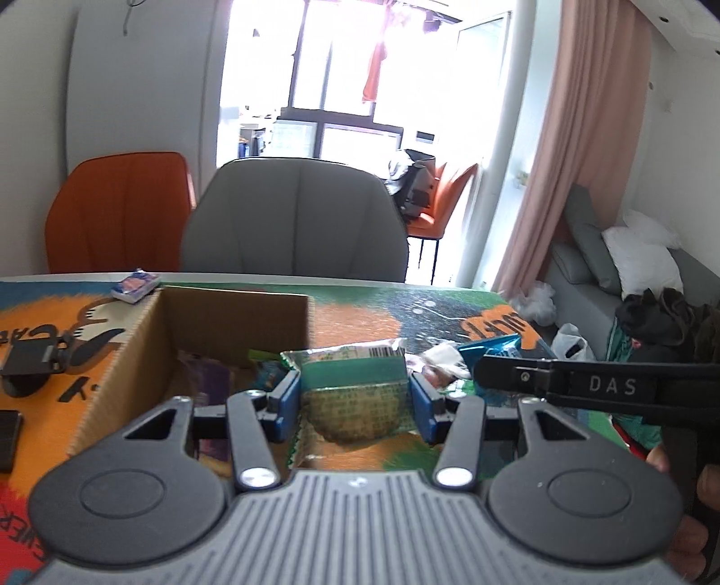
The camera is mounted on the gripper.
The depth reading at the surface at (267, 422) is 0.097m.
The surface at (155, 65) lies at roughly 0.594m from the camera.
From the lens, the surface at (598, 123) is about 1.506m away.
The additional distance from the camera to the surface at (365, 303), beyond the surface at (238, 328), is 0.196m.
